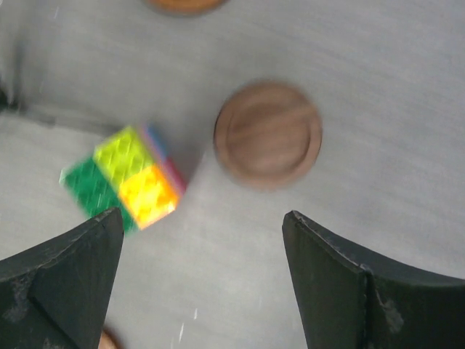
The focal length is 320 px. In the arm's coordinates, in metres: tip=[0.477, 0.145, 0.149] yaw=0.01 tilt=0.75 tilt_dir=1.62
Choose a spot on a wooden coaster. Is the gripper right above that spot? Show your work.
Wooden coaster: at (269, 131)
Going straight down, the gripper lands at: (209, 180)
Offset right in the picture: about 0.049 m
Offset up in the picture: about 0.043 m
Picture right, in the arm's axes = (cos(yaw), sin(yaw)) = (cos(0.01), sin(0.01)) = (1.000, 0.010)
Picture up, in the arm's axes = (-sin(yaw), cos(yaw)) = (-0.010, 1.000)
Move = offset right * picture right + offset up * picture up = 0.049 * (1.000, 0.010) + 0.043 * (-0.010, 1.000) = (0.049, 0.043) m
New position = tip + move = (0.477, 0.145) + (0.049, 0.043) = (0.526, 0.188) m
Distance to move = sqrt(0.049^2 + 0.043^2) = 0.065 m
Lined up (within 0.02 m)? 0.065 >= 0.02, so no
